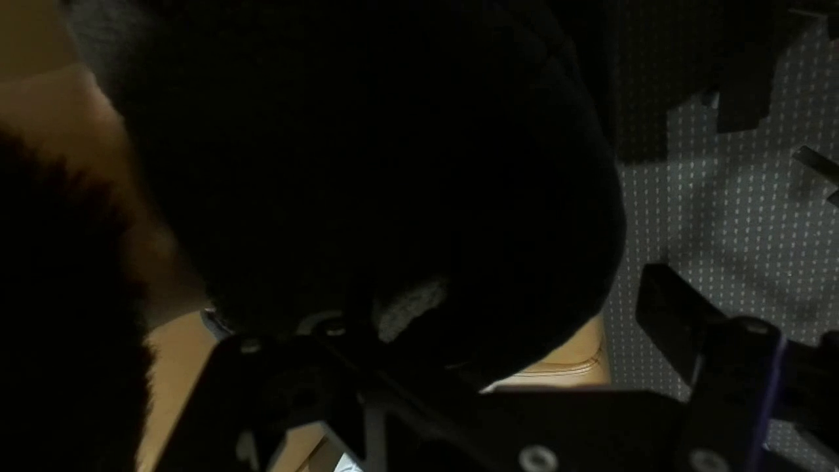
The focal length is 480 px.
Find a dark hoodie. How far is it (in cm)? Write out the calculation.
Location: (427, 164)
Edge pixels: (153, 195), (621, 195)
Span in pixels = 621 - 153 = 468 px
Physical span ≈ 15.8 cm
Distance from the camera = focal length × physical span / span in pixels = 480 × 15.8 / 468 = 16.2 cm
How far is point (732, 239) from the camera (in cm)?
120.7
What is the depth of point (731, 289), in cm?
127.2
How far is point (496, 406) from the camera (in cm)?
8.3
